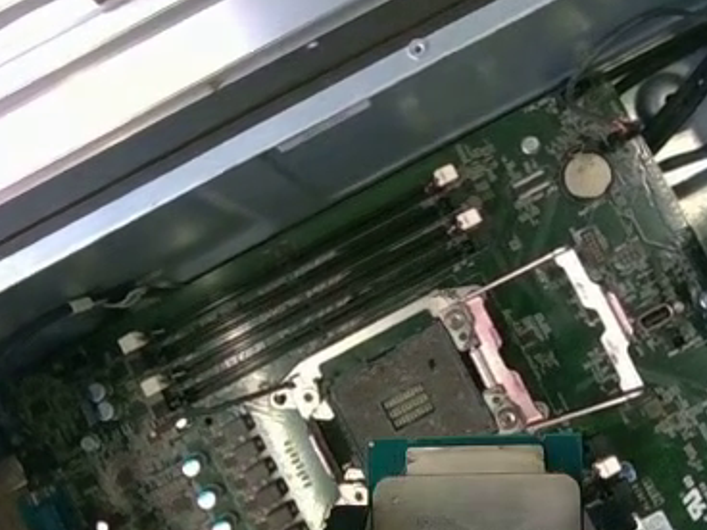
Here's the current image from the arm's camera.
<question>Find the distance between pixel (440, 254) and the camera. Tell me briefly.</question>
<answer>It's 12.8 in away.</answer>
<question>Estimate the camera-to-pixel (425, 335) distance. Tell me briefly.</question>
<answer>It's about 12.6 in away.</answer>
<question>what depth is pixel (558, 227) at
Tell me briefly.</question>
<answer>Around 12.6 in.</answer>
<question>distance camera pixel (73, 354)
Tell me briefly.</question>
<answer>13.5 in.</answer>
